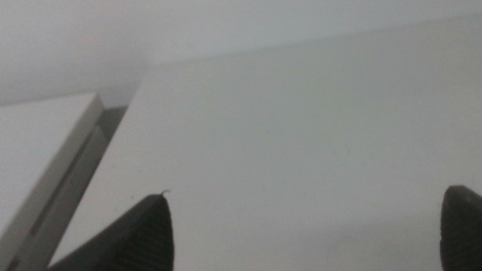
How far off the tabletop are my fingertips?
17.3 cm

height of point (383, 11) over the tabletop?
2.9 cm

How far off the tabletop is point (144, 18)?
7.5 cm

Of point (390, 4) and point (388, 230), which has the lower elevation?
point (388, 230)

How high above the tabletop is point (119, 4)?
10.0 cm

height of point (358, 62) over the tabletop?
0.0 cm

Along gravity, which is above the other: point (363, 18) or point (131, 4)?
point (131, 4)

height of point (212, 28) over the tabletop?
4.5 cm

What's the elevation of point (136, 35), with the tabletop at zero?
5.2 cm

